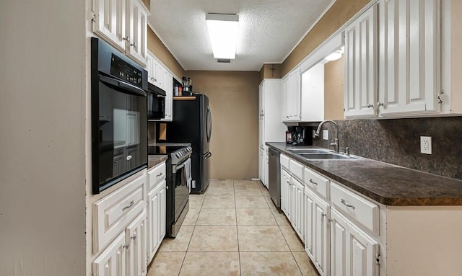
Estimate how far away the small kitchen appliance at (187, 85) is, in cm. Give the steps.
Opposite edges: (187, 76), (187, 96)
Actual span ~ 39.3 cm
Span in the image = 96 - 76 = 20 px
Focal length ~ 240 px
Depth = focal length * actual span / span in the image = 240 * 39.3 / 20 = 471.6 cm
